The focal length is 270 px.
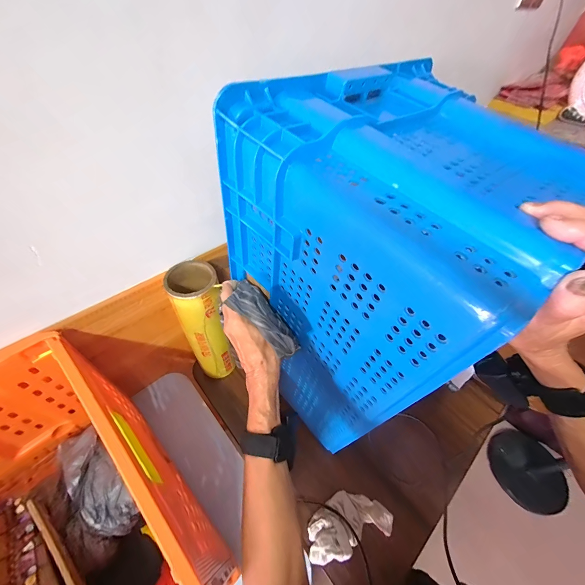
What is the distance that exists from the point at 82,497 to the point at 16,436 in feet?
0.509

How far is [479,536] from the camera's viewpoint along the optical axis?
1051mm

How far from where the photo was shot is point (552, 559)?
966mm

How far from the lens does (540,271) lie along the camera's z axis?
186mm

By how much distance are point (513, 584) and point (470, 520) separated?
190 millimetres

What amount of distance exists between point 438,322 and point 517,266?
0.209ft

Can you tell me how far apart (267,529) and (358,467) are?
35.0 cm

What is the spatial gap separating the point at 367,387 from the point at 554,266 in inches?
8.13

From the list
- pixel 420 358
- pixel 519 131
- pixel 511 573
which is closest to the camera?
pixel 420 358

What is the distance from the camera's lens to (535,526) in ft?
3.356

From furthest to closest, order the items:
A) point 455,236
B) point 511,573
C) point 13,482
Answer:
point 511,573 > point 13,482 > point 455,236

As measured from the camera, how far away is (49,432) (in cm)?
50.2

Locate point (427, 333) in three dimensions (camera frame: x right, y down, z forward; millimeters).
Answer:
(106, 32, 215)

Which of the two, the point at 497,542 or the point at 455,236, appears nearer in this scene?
the point at 455,236

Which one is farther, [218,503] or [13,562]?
[218,503]

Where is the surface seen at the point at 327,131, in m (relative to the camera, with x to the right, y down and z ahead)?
(0.034, -0.157, 0.264)

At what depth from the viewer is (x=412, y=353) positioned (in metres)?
0.238

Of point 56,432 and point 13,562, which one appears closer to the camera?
point 13,562

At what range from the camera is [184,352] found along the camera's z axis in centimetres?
67.0

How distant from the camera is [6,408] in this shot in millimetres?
413

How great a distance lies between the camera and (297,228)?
0.902 ft

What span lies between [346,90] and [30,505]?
0.701 m

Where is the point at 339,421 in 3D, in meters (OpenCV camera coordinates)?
(0.077, 0.210, 0.444)
